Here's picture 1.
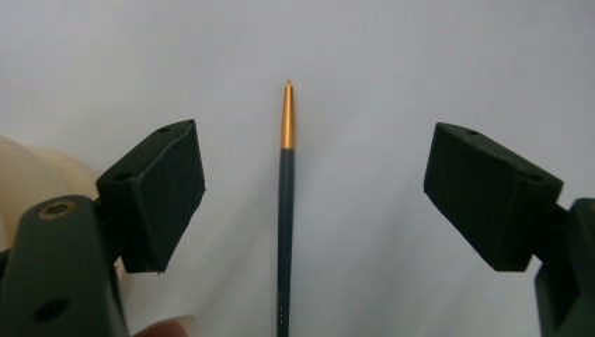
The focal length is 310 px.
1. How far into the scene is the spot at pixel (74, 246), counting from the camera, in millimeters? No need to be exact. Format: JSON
{"result_mm": 57}
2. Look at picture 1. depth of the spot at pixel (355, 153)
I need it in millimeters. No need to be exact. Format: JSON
{"result_mm": 170}
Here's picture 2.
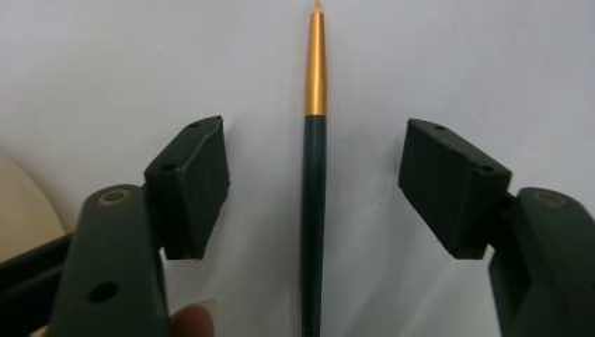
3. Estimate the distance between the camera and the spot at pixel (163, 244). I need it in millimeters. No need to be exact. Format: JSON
{"result_mm": 71}
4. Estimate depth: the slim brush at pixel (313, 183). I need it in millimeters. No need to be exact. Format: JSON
{"result_mm": 105}
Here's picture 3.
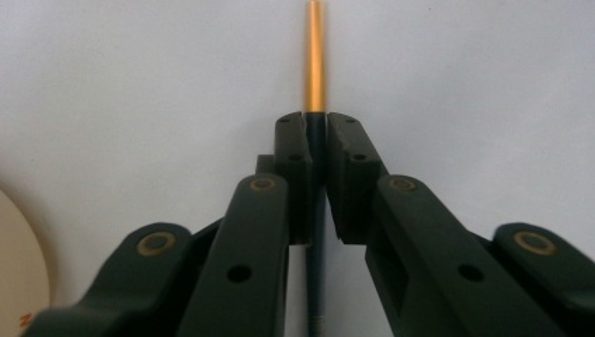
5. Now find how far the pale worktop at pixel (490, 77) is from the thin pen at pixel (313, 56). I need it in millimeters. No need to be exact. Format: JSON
{"result_mm": 65}
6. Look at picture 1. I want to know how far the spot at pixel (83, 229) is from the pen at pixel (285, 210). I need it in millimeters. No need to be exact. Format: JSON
{"result_mm": 107}
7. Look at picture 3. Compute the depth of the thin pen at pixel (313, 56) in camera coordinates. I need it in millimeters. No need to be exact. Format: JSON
{"result_mm": 105}
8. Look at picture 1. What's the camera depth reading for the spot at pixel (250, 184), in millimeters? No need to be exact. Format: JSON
{"result_mm": 165}
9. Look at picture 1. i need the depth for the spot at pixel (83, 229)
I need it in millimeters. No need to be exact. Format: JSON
{"result_mm": 62}
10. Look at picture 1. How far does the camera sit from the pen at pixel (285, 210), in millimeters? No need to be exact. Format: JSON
{"result_mm": 161}
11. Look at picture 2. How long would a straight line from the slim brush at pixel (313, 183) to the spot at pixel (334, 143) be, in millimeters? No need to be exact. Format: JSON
{"result_mm": 16}
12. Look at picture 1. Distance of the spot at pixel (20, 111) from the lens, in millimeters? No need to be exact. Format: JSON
{"result_mm": 169}
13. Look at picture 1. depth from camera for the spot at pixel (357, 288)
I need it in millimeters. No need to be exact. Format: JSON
{"result_mm": 157}
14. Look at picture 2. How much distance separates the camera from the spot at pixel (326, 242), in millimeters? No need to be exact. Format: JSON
{"result_mm": 110}
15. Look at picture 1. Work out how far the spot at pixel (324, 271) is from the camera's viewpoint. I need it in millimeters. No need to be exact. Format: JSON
{"result_mm": 158}
